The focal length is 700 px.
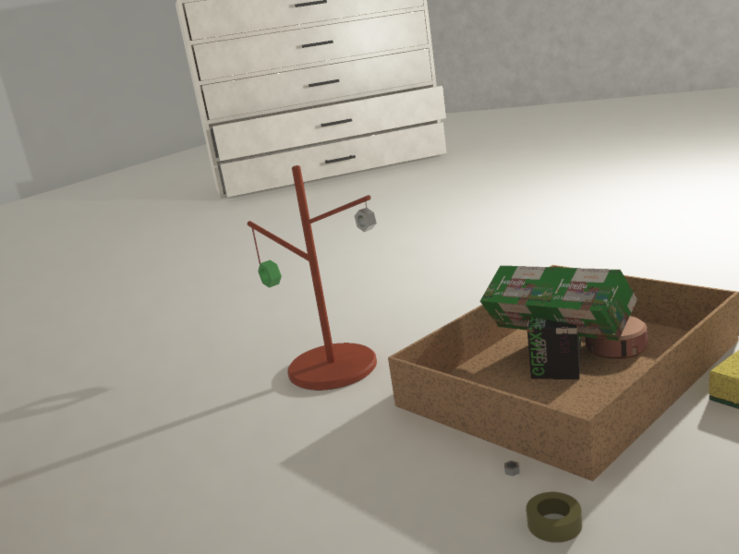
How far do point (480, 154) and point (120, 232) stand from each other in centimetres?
133.7

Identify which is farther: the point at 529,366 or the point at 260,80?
the point at 260,80

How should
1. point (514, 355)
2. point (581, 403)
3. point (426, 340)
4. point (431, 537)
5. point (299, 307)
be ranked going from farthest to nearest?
point (299, 307)
point (514, 355)
point (426, 340)
point (581, 403)
point (431, 537)

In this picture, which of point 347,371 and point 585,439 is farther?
point 347,371

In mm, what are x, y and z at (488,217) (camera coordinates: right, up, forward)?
(308, 154, 1821)

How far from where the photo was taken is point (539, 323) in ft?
3.160

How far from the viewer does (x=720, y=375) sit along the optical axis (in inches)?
33.34

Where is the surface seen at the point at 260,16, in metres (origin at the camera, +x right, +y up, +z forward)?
(-0.382, 0.919, 2.475)

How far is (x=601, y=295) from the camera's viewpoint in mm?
902

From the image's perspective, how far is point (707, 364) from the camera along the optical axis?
93.3 centimetres

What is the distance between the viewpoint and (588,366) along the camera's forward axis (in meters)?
0.991

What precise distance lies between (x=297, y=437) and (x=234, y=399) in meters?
0.173

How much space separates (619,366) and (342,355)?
0.416 metres

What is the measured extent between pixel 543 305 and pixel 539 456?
0.745 feet

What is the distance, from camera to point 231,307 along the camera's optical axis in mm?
1455

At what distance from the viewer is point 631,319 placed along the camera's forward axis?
1030 millimetres

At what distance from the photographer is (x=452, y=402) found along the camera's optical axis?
0.881 metres
